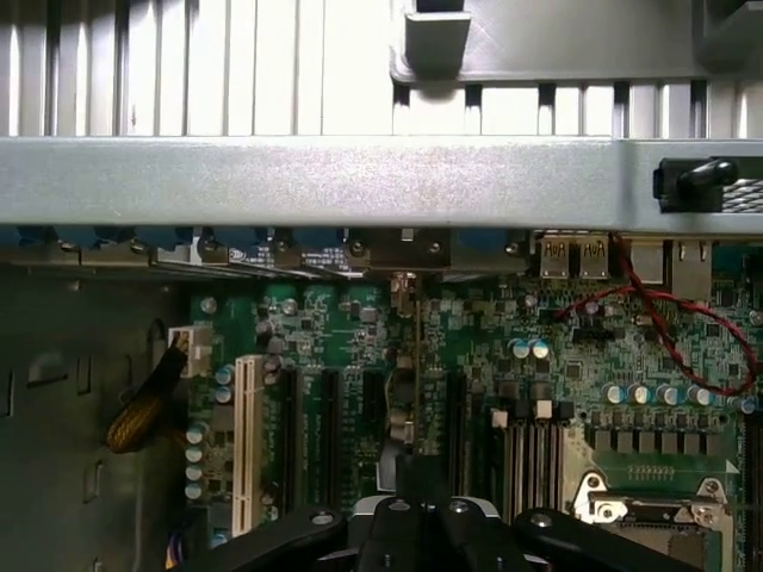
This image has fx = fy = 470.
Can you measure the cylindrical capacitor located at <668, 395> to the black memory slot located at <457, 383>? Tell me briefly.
Somewhere around 9.9 cm.
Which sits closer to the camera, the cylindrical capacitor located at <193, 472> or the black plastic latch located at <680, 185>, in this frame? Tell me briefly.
It looks like the black plastic latch is nearer.
